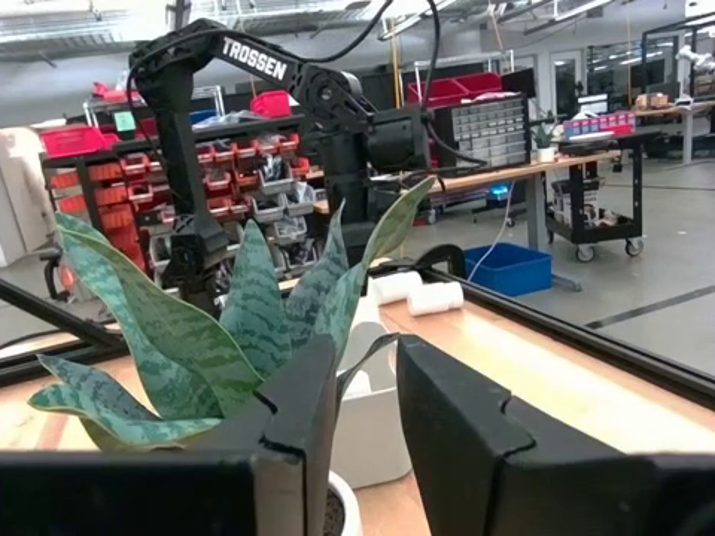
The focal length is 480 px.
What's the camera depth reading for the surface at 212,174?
approx. 7.5 ft
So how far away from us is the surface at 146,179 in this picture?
approx. 7.5 ft
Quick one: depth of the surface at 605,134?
approx. 9.3 ft
